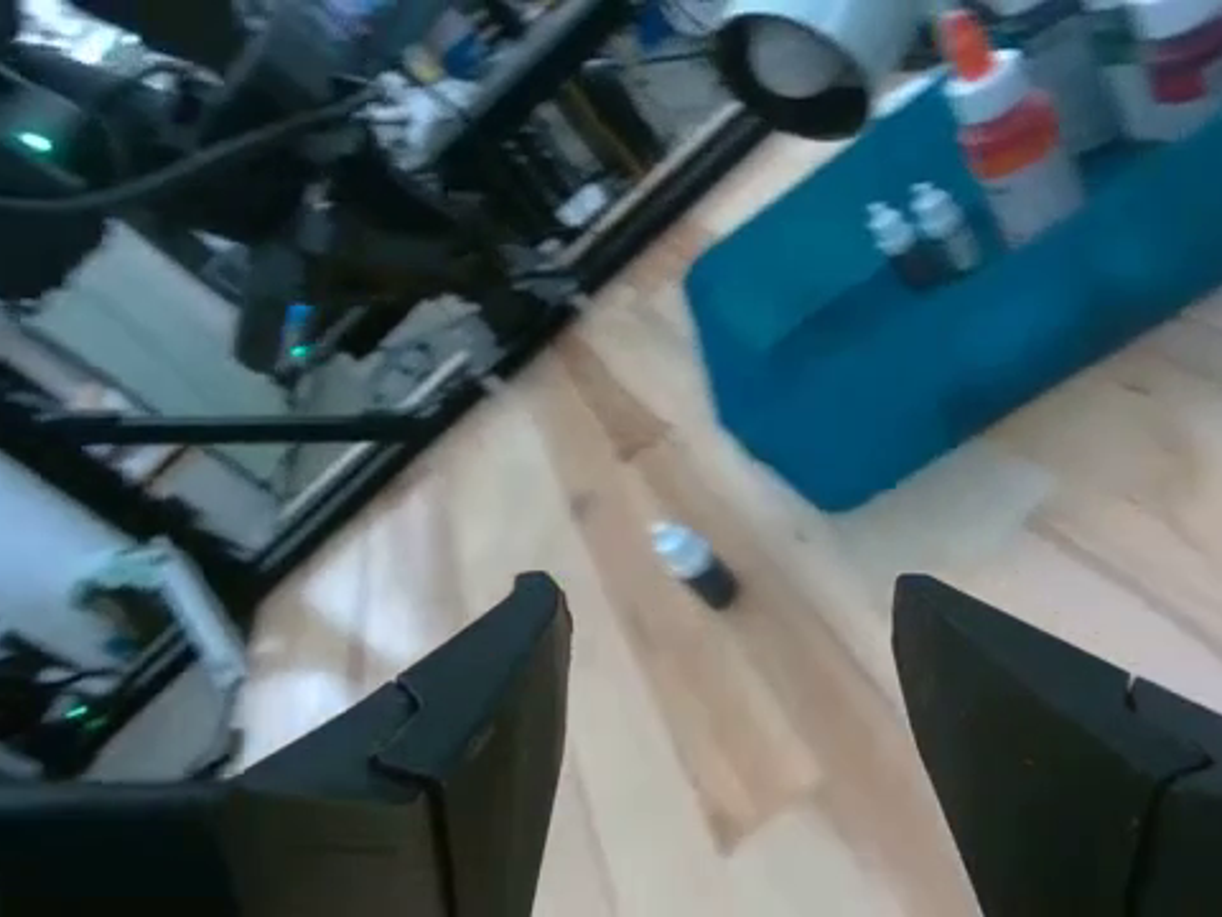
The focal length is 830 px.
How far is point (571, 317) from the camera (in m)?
0.763
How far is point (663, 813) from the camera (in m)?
0.311
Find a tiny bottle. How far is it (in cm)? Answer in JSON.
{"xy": [683, 548], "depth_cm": 35.1}
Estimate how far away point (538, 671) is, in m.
0.085
